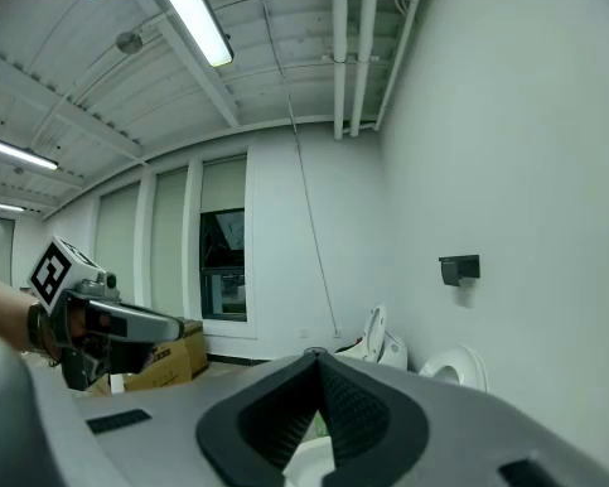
I need to know: is the point at (x=424, y=146) over 2 m from the camera? Yes or no?
=> no
So how much further back is the point at (x=199, y=217) than the point at (x=283, y=234), then, in m? Digits only.
=> 0.41
Tell me the distance from the viewpoint to the point at (x=185, y=281). Use m. Digits only.
=> 2.12
Which lies at the greater depth: the seat at (x=459, y=370) or the point at (x=236, y=227)?
=> point at (x=236, y=227)
What depth does the camera see the point at (x=381, y=237) at, in m? Digits only.
=> 1.84
Estimate the distance between the camera and the point at (x=204, y=197). Use m. Digits only.
=> 2.43
Now find how far the seat at (x=459, y=370) is from the point at (x=199, y=217). Use m. Digits only.
=> 2.84
